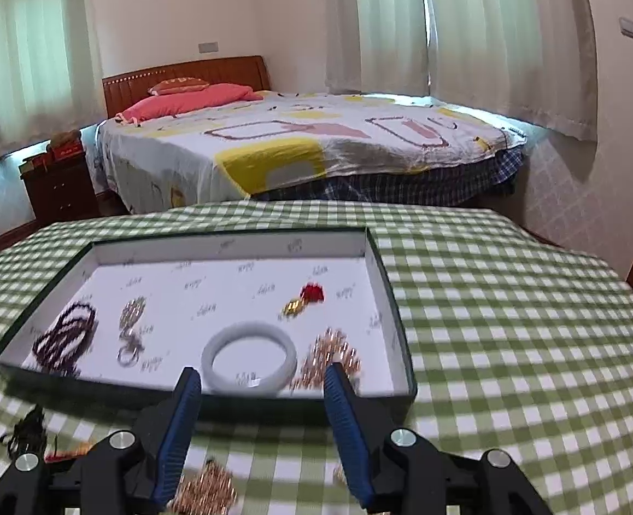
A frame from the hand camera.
| the red-and-gold charm at (305, 300) distance from viewpoint (metres) | 0.292 |
| the spot at pixel (340, 399) distance from viewpoint (metres) | 0.095 |
| the spot at pixel (538, 219) distance from viewpoint (metres) | 1.398 |
| the spot at pixel (334, 294) distance from viewpoint (metres) | 0.304 |
| the spot at pixel (111, 92) distance from viewpoint (metres) | 1.879 |
| the spot at pixel (387, 134) distance from viewpoint (metres) | 0.874 |
| the spot at pixel (62, 194) depth estimate (metres) | 1.650 |
| the spot at pixel (340, 399) distance from the red-and-gold charm at (305, 300) (metres) | 0.198 |
